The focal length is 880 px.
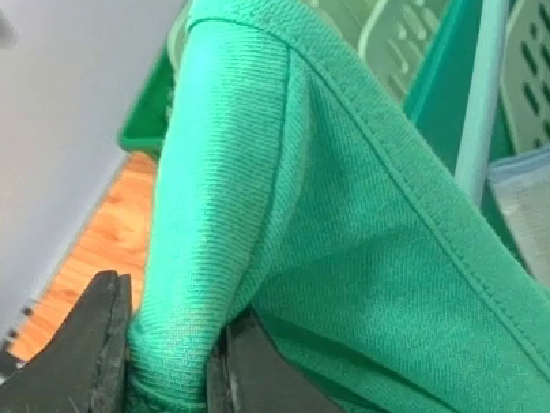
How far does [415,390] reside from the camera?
150mm

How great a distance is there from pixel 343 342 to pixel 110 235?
2.777 feet

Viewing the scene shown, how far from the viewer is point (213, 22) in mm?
125

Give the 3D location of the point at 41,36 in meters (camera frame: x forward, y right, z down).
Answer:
(0.998, -0.274, -0.199)

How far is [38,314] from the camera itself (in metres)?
0.961

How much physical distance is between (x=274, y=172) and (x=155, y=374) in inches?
1.26

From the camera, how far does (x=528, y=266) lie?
451 mm

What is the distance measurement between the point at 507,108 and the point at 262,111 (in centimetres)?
33.6

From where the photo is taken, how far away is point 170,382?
11.1 cm

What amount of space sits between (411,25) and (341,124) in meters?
0.395

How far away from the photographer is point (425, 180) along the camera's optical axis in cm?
13.8

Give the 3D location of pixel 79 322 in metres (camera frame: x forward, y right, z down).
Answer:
(0.112, -0.025, 0.015)

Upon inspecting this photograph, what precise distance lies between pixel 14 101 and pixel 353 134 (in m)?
0.917

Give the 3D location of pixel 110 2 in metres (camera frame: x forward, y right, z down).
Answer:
(1.060, -0.203, -0.252)

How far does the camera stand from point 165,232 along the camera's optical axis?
11.8 cm

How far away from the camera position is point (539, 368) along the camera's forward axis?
151 millimetres

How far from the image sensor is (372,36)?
486 mm
